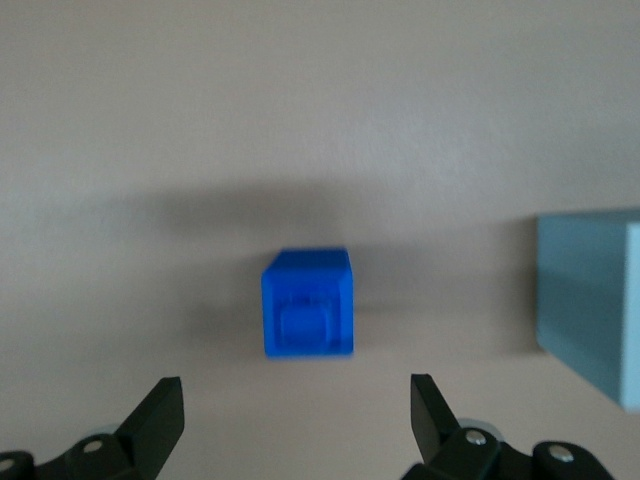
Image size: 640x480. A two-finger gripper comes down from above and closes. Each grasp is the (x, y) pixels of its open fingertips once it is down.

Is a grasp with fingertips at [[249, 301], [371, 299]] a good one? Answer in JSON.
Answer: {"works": true}

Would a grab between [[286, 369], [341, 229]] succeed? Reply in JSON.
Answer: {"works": true}

